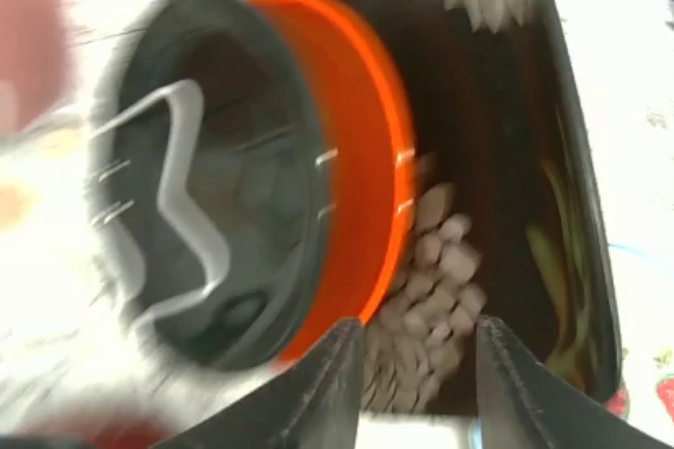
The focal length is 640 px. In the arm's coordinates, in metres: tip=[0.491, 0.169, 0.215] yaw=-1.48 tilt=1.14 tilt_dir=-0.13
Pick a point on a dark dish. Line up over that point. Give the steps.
Dark dish: pixel (212, 229)
Where the gripper would land: (259, 366)
Offset right in the image ≈ -0.035 m
Offset up in the image ≈ 0.047 m
Image right, in the arm's axes = (cos(yaw), sin(yaw)) = (cos(-1.48), sin(-1.48)) = (0.091, -0.996)
Image up, in the arm's axes = (-sin(yaw), cos(yaw)) = (0.996, 0.091)
Move = offset right × image right + offset up × image up = -0.035 × (0.091, -0.996) + 0.047 × (0.996, 0.091) = (0.044, 0.039) m
New position = tip + move = (0.491, 0.169) + (0.044, 0.039) = (0.535, 0.208) m
Distance to move = √(0.044² + 0.039²) = 0.059 m
Lined up before the move (within 0.02 m)? 0.059 ≥ 0.02, so no
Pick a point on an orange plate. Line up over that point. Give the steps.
Orange plate: pixel (374, 211)
Where the gripper would land: (259, 366)
Offset right in the image ≈ 0.013 m
Offset up in the image ≈ 0.049 m
Image right, in the arm's axes = (cos(yaw), sin(yaw)) = (cos(-1.48), sin(-1.48)) = (0.091, -0.996)
Image up, in the arm's axes = (-sin(yaw), cos(yaw)) = (0.996, 0.091)
Move = offset right × image right + offset up × image up = 0.013 × (0.091, -0.996) + 0.049 × (0.996, 0.091) = (0.050, -0.008) m
New position = tip + move = (0.491, 0.169) + (0.050, -0.008) = (0.541, 0.161) m
Distance to move = √(0.050² + (-0.008)²) = 0.051 m
Lined up before the move (within 0.02 m)? 0.051 ≥ 0.02, so no
